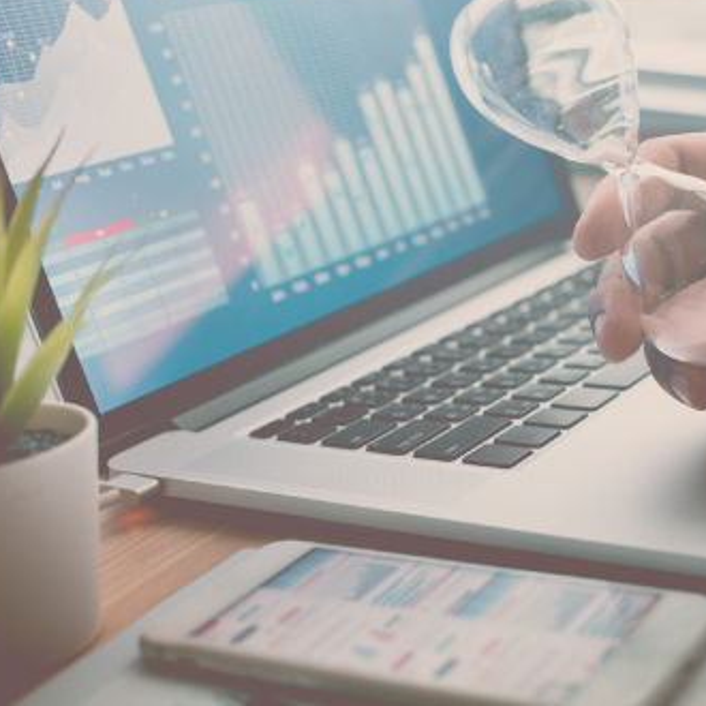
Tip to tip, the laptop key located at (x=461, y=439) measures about 3 centimetres.
